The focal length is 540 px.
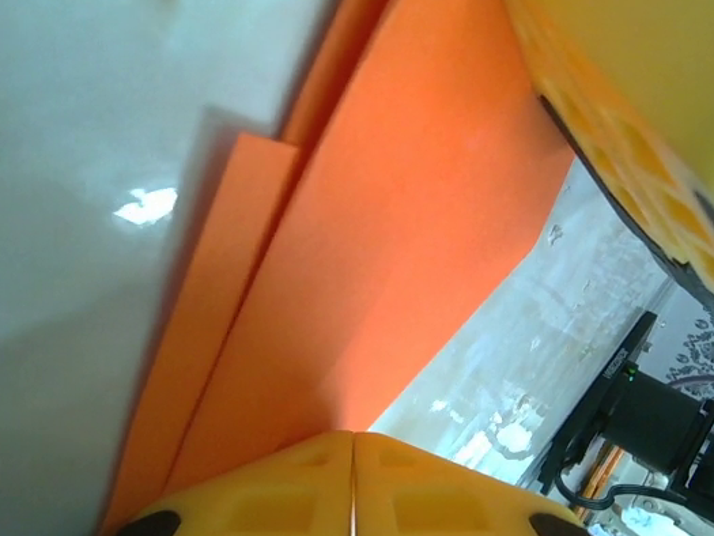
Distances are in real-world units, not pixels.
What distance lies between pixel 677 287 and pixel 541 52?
2.340 ft

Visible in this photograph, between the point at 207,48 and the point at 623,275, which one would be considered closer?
the point at 207,48

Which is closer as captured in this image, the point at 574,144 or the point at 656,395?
the point at 574,144

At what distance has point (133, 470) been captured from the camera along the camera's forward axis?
61 millimetres

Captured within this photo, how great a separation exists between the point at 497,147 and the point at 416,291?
0.03 meters

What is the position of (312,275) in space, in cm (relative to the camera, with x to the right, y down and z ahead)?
(-0.6, 0.1, 7.0)

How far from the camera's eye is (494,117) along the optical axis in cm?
8.7

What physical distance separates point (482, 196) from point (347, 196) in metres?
0.04

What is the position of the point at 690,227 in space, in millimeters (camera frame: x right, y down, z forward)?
(39, -5, 62)

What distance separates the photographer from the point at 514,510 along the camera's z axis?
0.212ft

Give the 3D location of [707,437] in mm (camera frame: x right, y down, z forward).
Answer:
(238, 115, 363)

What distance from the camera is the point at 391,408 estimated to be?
11.4 centimetres

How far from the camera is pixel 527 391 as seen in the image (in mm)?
218

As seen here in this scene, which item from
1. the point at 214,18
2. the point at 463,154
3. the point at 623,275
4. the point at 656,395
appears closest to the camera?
the point at 214,18

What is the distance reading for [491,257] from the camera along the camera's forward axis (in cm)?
11.6

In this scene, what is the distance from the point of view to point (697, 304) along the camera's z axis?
2.190ft

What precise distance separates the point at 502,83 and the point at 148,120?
59mm

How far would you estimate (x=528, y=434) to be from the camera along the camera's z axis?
27.0cm

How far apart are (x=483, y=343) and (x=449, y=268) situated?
4.8 centimetres

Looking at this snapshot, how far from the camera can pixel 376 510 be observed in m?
0.07

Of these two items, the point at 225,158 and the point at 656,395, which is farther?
the point at 656,395

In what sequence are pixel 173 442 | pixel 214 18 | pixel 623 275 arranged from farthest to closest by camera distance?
pixel 623 275 > pixel 173 442 > pixel 214 18
